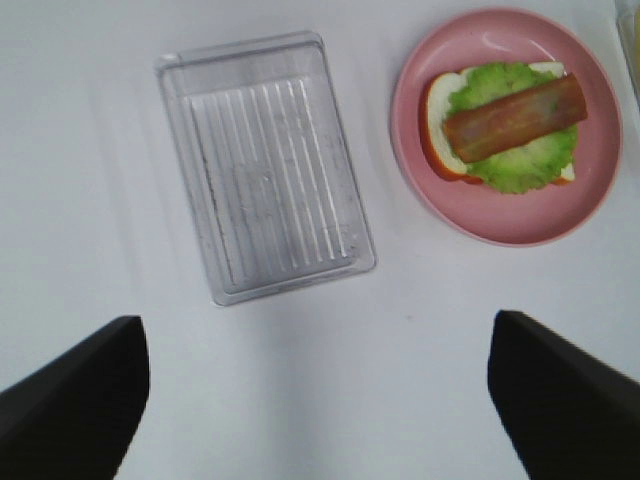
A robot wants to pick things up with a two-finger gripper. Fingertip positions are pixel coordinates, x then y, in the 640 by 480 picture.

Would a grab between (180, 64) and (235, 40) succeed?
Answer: No

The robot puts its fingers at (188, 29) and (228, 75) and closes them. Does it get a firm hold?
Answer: Yes

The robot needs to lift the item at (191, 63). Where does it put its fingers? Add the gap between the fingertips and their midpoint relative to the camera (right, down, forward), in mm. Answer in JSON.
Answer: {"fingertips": [[165, 55], [183, 79]], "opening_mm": 25, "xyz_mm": [-121, -126, 416]}

